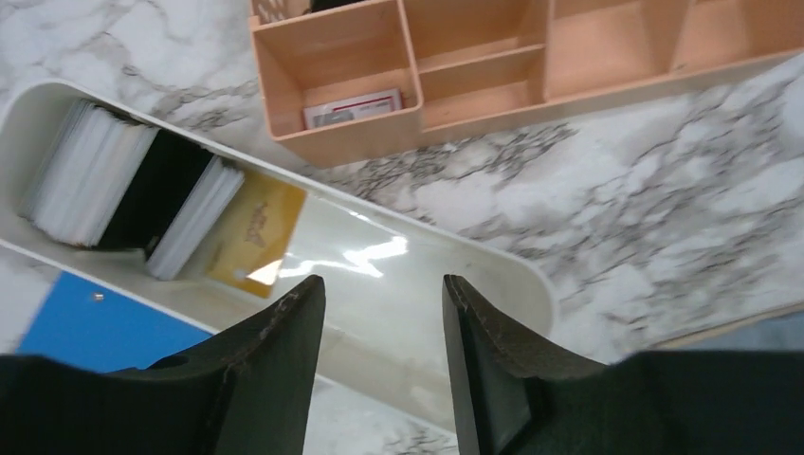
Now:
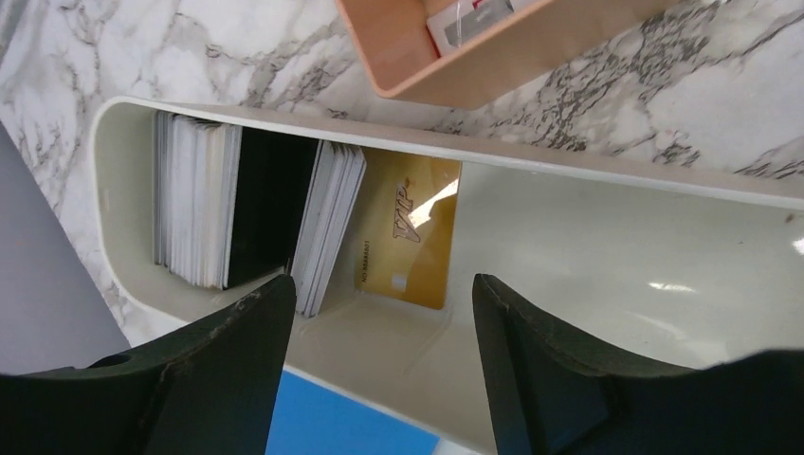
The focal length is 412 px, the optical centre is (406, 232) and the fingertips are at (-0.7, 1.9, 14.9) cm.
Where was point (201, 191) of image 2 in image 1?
[99, 167]
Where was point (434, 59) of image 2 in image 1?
[304, 129]
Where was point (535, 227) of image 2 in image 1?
[342, 249]
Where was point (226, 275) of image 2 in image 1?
[96, 238]
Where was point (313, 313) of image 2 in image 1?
[164, 278]
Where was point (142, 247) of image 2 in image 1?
[10, 200]
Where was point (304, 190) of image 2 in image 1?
[189, 187]
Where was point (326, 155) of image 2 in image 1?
[216, 167]
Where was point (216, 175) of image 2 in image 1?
[119, 159]
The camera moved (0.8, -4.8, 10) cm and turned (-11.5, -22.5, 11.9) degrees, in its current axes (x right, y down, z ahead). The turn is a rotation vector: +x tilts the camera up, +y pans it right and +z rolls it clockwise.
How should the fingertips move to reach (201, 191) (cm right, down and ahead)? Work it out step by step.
Match in image 1: (99, 167)
Lens distortion: small
Corrected for the turn = (99, 167) rotated by (11.5, 22.5, -11.9) degrees = (282, 140)
Disparity in x = 282 - 201 = 81 px
Pixels from centre = 282 - 406 = -124 px
Depth = (focal length * move right - pixels from centre * move ahead) / disparity = (412 * 0.8 - (-124) * 10) / 81 = (329.6 - (-1240)) / 81 = 1569.6 / 81 = 19.4 cm
Right of the camera = (x - centre x) * depth / focal length = (201 - 406) * 19.4 / 412 = -9.7 cm
Down from the camera = (y - centre y) * depth / focal length = (191 - 232) * 19.4 / 412 = -1.9 cm
From the fingertips = (right, down, depth) - fingertips = (-9.7, -1.9, 19.4) - (-0.7, 1.9, 14.9) = (-9.0, -3.8, 4.5) cm
Between the fingers? no
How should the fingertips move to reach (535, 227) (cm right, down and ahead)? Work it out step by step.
Match in image 1: (342, 249)
Lens distortion: small
Corrected for the turn = (342, 249) rotated by (11.5, 22.5, -11.9) degrees = (502, 161)
Disparity in y = 161 - 227 = -66 px
Pixels from centre = 161 - 232 = -71 px
Depth = (focal length * move down - pixels from centre * move ahead) / disparity = (412 * (-4.8) - (-71) * 10) / (-66) = (-1977.6 - (-710)) / (-66) = -1267.6 / (-66) = 19.2 cm
Right of the camera = (x - centre x) * depth / focal length = (535 - 406) * 19.2 / 412 = 6.0 cm
Down from the camera = (y - centre y) * depth / focal length = (227 - 232) * 19.2 / 412 = -0.2 cm
From the fingertips = (right, down, depth) - fingertips = (6.0, -0.2, 19.2) - (-0.7, 1.9, 14.9) = (6.7, -2.1, 4.3) cm
Between the fingers? no
